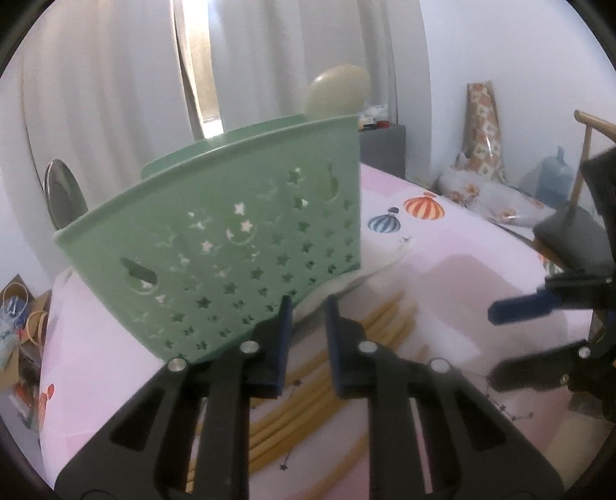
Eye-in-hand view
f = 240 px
Input: For this image, determine the depth of the surface at x=411, y=73. Answer in a sentence.
Output: It's about 111.8 cm away.
Input: Check whether the distance from the camera to the surface at x=276, y=432 is below 30 cm. Return a boolean.
Output: True
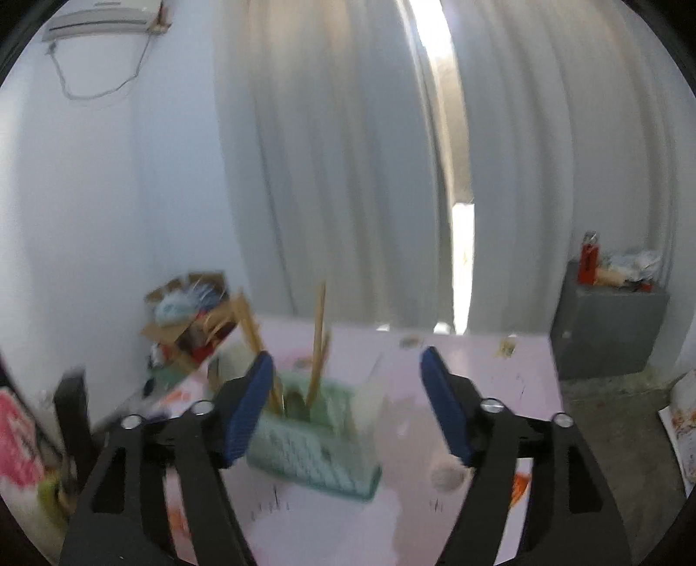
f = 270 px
Input: For this image, determine the depth of the surface at x=459, y=500. Answer in a sentence.
Output: It's about 20.4 cm away.
Input: Check whether the distance from the camera to the surface at x=458, y=115 is below 160 cm. Return a boolean.
Output: True
